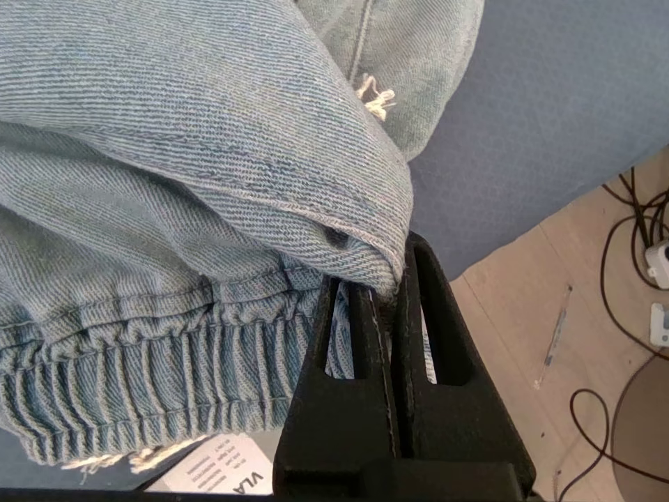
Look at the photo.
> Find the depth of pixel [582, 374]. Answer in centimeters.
That's 94.2 cm.
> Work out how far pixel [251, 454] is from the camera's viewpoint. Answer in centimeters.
37.3 cm or so.
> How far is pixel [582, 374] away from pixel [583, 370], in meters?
They're about 0.009 m apart.
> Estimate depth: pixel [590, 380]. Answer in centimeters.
It's about 94.3 cm away.
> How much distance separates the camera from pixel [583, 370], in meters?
Somewhere near 0.944 m.
